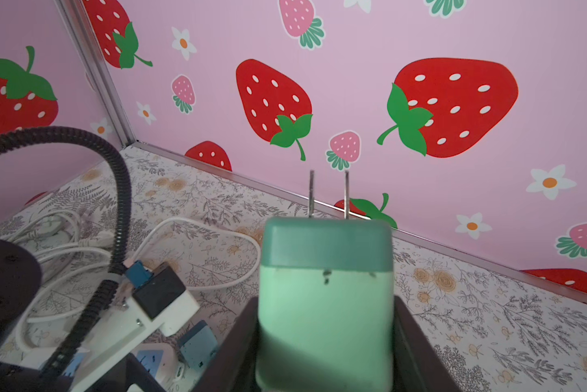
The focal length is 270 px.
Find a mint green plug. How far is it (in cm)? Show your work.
Location: (326, 266)
Endpoints: (258, 311), (393, 315)
Span in pixels = √((393 − 258)² + (315 − 311)²) = 135 px
Physical span ≈ 3.8 cm
Distance = focal length × physical span ÷ span in pixels = 270 × 3.8 ÷ 135 = 7.6 cm
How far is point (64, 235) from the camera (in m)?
0.531
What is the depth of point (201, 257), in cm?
51.5
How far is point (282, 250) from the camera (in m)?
0.079
